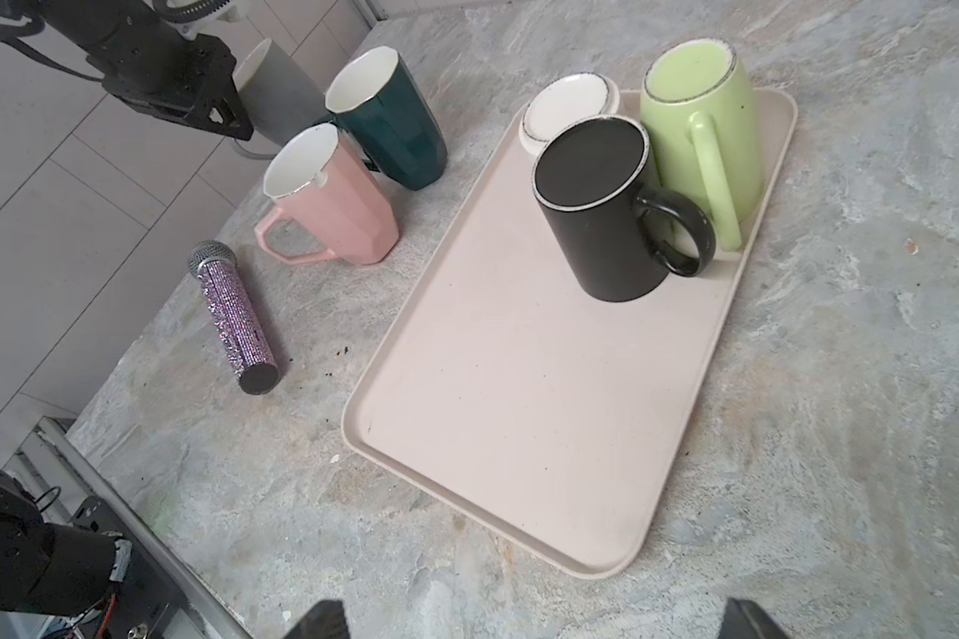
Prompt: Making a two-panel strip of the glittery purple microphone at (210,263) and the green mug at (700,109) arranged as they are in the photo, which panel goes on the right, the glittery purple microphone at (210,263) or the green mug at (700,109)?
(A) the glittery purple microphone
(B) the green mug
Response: B

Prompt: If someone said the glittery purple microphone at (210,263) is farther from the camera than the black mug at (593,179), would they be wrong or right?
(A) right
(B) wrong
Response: A

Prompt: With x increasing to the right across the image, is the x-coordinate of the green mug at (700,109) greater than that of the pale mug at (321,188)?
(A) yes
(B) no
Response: A

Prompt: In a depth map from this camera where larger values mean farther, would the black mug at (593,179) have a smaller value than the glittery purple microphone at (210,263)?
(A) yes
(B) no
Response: A

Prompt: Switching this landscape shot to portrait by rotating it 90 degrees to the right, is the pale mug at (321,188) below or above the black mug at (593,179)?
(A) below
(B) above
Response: B

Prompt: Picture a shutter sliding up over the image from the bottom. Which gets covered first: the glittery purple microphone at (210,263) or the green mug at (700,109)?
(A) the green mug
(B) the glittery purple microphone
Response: B

